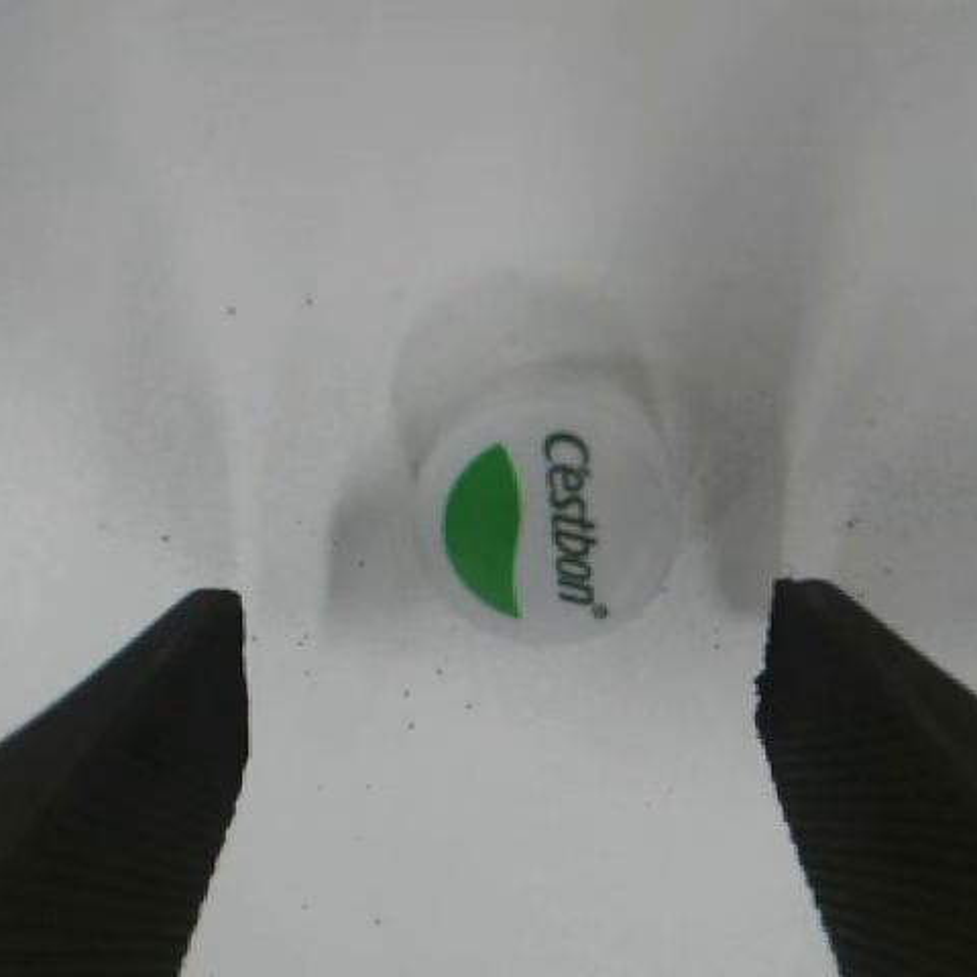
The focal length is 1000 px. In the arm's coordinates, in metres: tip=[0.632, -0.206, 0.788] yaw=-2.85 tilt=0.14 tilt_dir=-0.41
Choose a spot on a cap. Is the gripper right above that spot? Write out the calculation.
Cap: at (542, 534)
Going straight down, the gripper lands at: (508, 657)
Gap right in the picture: about 0.005 m
Gap up in the picture: about 0.023 m
Picture right, in the arm's axes = (cos(yaw), sin(yaw)) = (cos(-2.85), sin(-2.85)) = (-0.958, -0.287)
Picture up, in the arm's axes = (-sin(yaw), cos(yaw)) = (0.287, -0.958)
Move = gap right * picture right + gap up * picture up = 0.005 * (-0.958, -0.287) + 0.023 * (0.287, -0.958) = (0.002, -0.023) m
New position = tip + move = (0.632, -0.206) + (0.002, -0.023) = (0.634, -0.229) m
Length of the move = sqrt(0.002^2 + (-0.023)^2) = 0.023 m
Lined up (within 0.02 m)? 0.023 >= 0.02, so no
